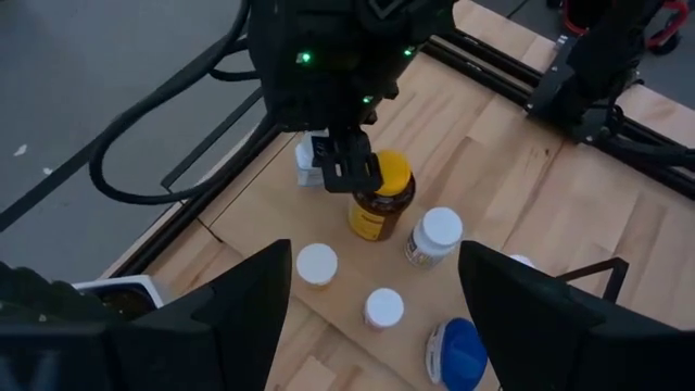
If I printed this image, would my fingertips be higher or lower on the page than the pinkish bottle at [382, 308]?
The fingertips are higher in the image.
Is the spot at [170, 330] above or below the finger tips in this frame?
In the frame, the spot at [170, 330] is below the finger tips.
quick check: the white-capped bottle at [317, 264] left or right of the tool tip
Should be left.
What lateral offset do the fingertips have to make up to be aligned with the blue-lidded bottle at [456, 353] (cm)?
From here, 9.0 centimeters right.
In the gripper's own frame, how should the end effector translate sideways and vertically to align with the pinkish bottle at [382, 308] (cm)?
In the end effector's frame, pointing the fingers straight at the pinkish bottle at [382, 308] calls for a shift of 2.2 centimeters right and 17.1 centimeters down.
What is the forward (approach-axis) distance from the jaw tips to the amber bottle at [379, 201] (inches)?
About 9.3 inches.
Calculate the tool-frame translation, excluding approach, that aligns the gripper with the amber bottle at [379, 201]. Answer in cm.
The sideways and vertical offset from the gripper's axis to the amber bottle at [379, 201] is 1.9 centimeters right and 6.9 centimeters down.
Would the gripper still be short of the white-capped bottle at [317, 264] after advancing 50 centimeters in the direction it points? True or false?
False
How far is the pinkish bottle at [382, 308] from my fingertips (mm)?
I estimate 265 millimeters.
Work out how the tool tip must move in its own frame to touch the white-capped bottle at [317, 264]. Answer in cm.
Go 4.6 centimeters left, 14.3 centimeters down and 24.0 centimeters forward.
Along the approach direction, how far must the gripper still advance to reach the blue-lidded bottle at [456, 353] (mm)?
165 millimeters or so.
